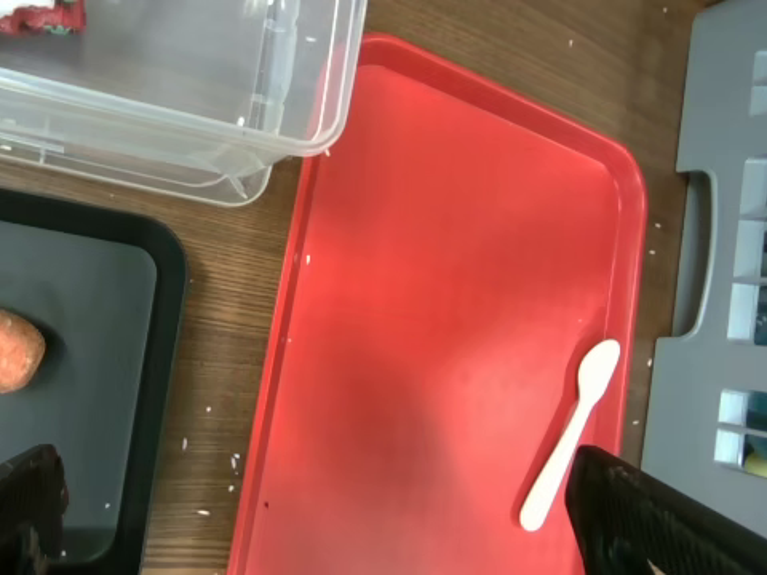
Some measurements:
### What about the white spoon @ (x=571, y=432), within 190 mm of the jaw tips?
No

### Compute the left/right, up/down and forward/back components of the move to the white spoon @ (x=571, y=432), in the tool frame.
Right: 191 mm, down: 198 mm, forward: 234 mm

